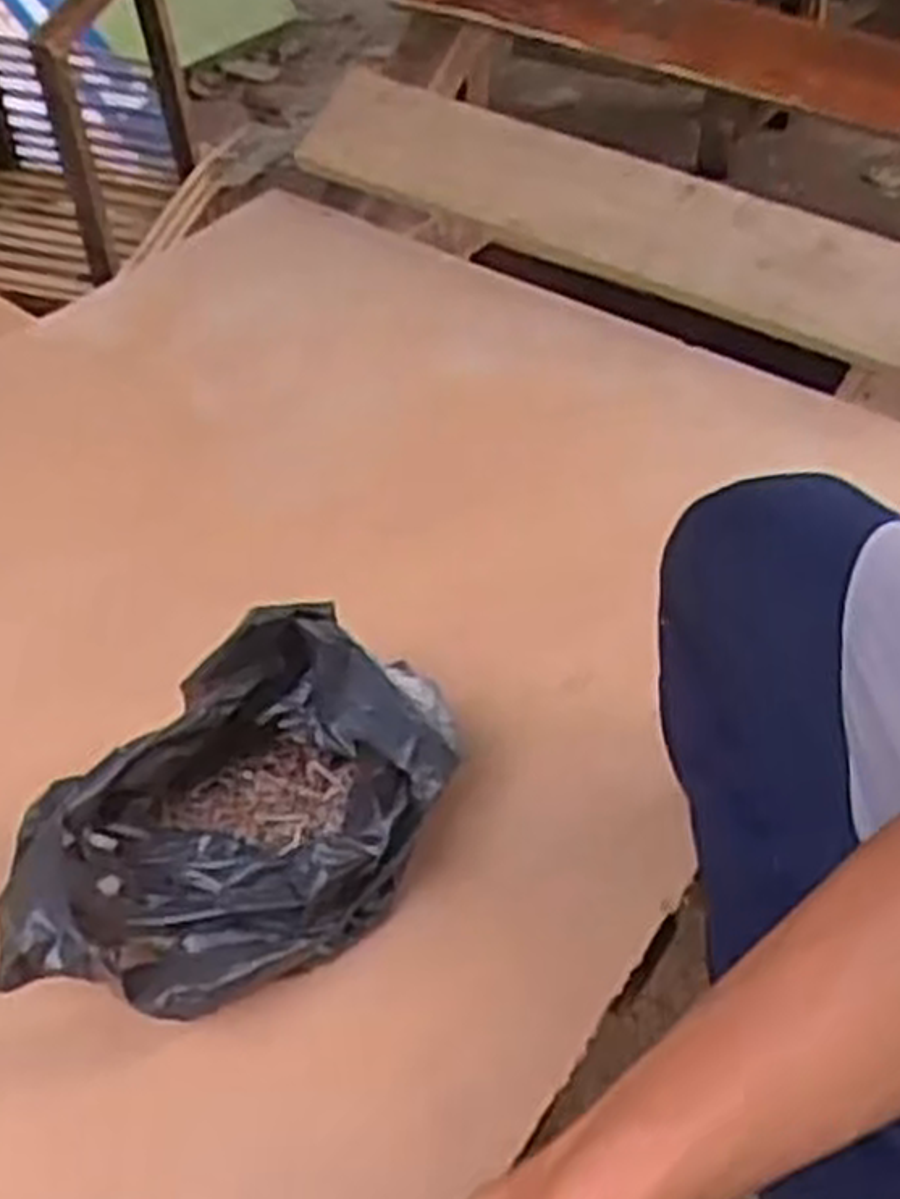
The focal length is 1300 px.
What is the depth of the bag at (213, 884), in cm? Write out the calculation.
Endpoints: (6, 992), (389, 662)
Actual size ~ 23.1 cm
Size in the image = sqrt((389 - 6)**2 + (992 - 662)**2) = 506 px
Depth = focal length * actual size / size in the image = 1300 * 23.1 / 506 = 59.3 cm
